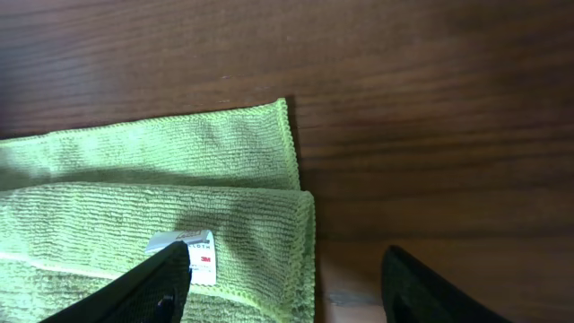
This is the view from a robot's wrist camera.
Query: Does the green cloth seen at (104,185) appear on the left or right relative to the tool tip?
Result: left
Query: left or right of the gripper, the small white tag seen at (198,239)?
Result: left
